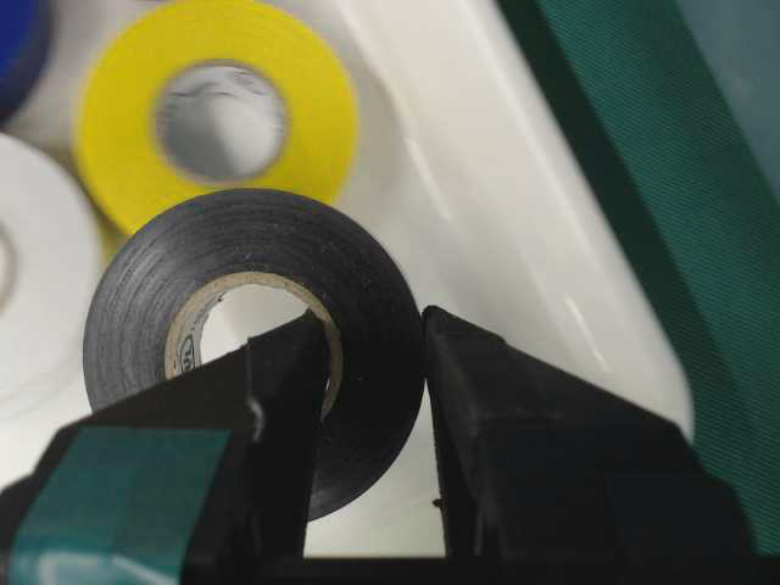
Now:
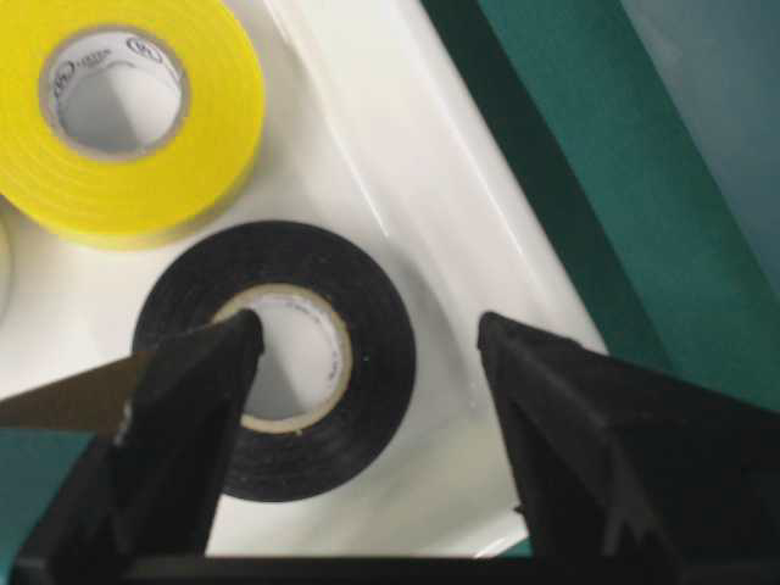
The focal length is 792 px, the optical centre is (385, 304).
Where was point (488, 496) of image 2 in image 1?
hidden
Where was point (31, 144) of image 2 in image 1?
[141, 167]
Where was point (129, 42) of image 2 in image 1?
[237, 75]
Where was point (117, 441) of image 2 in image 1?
on the gripper
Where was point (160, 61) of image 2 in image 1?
[263, 96]
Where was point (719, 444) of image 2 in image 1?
on the gripper
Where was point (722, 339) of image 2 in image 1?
out of view
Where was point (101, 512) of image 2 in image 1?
on the gripper
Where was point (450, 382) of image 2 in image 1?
hidden
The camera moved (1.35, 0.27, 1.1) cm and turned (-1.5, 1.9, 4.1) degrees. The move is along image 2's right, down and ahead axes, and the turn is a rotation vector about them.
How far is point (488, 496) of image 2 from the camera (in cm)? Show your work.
In image 1: hidden, so can't triangulate
Depth by eye ≈ 19.9 cm
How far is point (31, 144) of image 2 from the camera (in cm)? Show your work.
In image 1: (141, 167)
Lens distortion: small
With the camera's turn undone = (141, 167) rotated by (1.5, -1.9, -4.1) degrees = (101, 163)
Parallax in x = 101 − 31 = 70 px
Pixels from centre = 101 − 385 = -284 px
Depth = (focal length × move right − pixels from centre × move ahead) ÷ parallax = (792 × 1.35 − (-284) × 1.1) ÷ 70 = (1069.2 − (-312.4)) ÷ 70 = 1381.6 ÷ 70 = 19.7 cm
